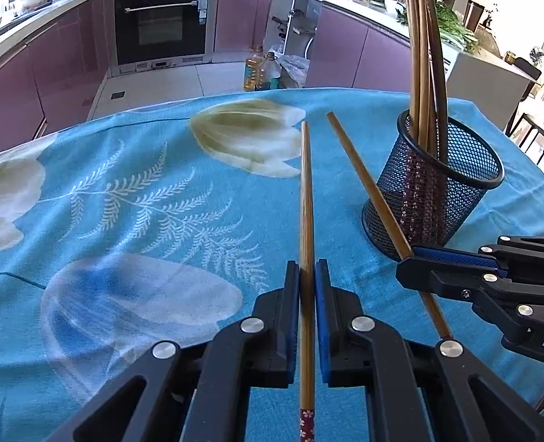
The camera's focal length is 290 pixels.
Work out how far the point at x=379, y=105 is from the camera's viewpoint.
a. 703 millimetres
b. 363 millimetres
b.
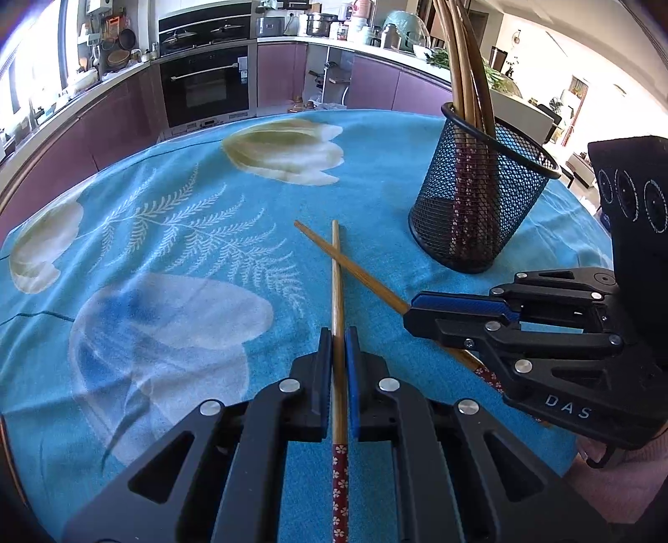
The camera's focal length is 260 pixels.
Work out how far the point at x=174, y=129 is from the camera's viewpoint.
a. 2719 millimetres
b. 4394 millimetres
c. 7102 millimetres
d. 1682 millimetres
d.
